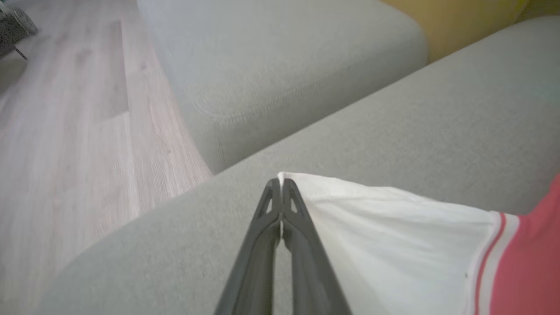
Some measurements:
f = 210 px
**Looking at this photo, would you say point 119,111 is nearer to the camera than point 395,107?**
no

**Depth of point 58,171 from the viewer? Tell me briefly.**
Point 58,171 has a depth from the camera of 30.8 inches.

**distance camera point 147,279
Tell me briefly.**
The camera is separated from point 147,279 by 7.8 inches.

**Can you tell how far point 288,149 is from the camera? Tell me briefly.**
The camera is separated from point 288,149 by 10.7 inches.

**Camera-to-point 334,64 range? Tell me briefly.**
Relative to the camera, point 334,64 sits at a depth of 15.5 inches.

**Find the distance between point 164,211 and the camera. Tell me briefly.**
Along the camera's viewing axis, point 164,211 is 10.0 inches out.

